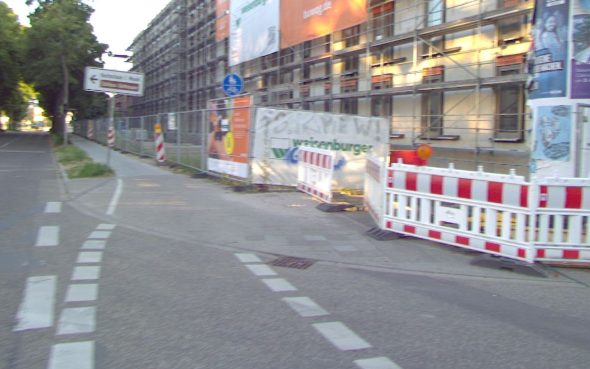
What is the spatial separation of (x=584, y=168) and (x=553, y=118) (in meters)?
0.97

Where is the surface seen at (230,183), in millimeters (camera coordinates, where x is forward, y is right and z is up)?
(13275, -1675, 20)

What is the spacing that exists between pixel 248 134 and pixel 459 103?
9.90 meters

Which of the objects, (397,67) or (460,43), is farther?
(397,67)

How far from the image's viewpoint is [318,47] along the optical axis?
28088mm

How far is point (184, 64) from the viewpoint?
56.6 m

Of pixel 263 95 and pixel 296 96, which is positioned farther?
pixel 263 95

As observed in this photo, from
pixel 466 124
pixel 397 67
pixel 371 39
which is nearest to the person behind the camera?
pixel 466 124

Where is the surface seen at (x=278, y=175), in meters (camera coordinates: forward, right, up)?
(12.27, -0.39, 0.22)

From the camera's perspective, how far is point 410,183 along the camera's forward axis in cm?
742

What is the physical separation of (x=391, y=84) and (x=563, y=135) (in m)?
14.5

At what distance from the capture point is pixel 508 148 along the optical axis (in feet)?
59.0

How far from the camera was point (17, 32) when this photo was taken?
2243 inches

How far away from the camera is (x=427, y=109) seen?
20.6 metres

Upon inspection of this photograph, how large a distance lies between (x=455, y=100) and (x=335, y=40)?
9.25 m

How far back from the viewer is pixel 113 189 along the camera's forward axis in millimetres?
12194

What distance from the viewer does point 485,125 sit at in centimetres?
1804

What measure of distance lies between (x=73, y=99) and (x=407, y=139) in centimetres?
3444

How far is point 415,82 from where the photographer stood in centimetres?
1927

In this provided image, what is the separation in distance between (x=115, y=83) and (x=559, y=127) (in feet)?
39.9

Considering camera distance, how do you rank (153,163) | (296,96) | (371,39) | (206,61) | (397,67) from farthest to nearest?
1. (206,61)
2. (296,96)
3. (371,39)
4. (397,67)
5. (153,163)

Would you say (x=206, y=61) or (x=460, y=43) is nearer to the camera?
(x=460, y=43)

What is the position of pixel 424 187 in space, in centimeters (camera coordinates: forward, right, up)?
(727, 177, -3)
